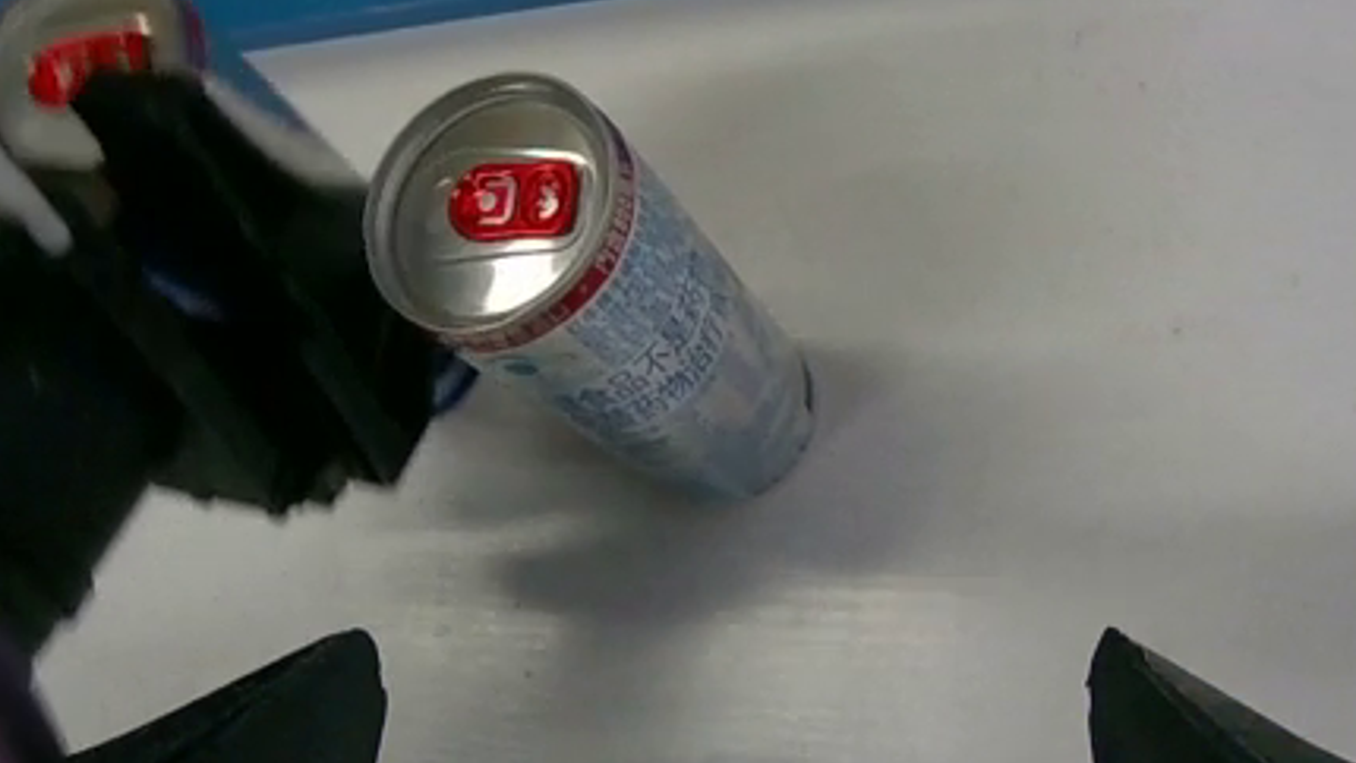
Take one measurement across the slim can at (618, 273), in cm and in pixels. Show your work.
Physical size ≈ 4.6 cm
Edges: (523, 388), (676, 204)
Apparent size = √((676 − 523)² + (388 − 204)²) = 239 px
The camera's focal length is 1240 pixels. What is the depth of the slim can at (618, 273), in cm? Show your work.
Depth = focal length × physical size ÷ apparent size = 1240 × 4.6 ÷ 239 = 23.9 cm
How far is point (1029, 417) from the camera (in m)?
0.32
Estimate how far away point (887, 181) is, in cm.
34.7
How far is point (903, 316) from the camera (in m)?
0.34
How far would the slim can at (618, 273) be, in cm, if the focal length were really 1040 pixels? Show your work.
Depth = focal length × physical size ÷ apparent size = 1040 × 4.6 ÷ 239 = 20.0 cm
